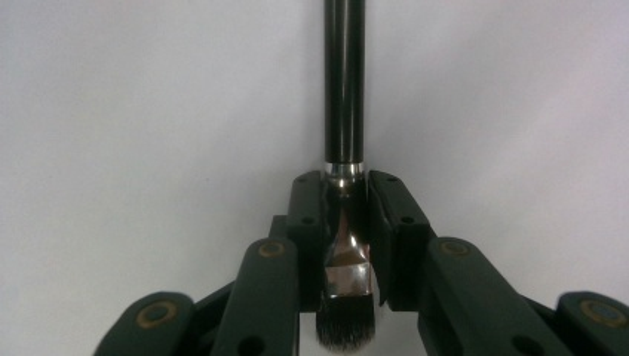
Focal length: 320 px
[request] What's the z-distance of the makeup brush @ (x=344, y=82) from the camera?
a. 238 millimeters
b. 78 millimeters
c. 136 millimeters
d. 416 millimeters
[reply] b. 78 millimeters
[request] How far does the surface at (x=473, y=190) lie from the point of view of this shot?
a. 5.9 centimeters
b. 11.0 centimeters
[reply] b. 11.0 centimeters
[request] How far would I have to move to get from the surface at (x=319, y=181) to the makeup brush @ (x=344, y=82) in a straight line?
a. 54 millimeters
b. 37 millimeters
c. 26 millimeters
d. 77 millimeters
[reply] c. 26 millimeters
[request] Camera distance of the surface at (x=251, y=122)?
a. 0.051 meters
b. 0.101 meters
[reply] b. 0.101 meters
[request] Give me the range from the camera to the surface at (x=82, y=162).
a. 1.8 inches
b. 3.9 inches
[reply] b. 3.9 inches
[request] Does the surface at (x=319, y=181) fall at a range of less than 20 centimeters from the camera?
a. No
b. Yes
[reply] b. Yes
